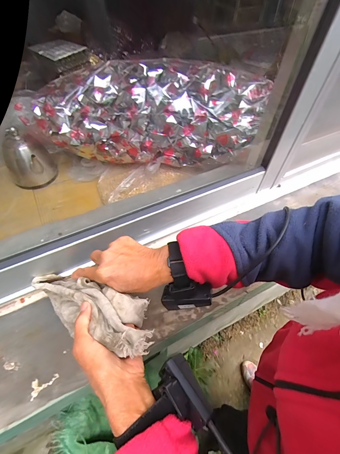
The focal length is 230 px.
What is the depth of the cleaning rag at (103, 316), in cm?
32.4
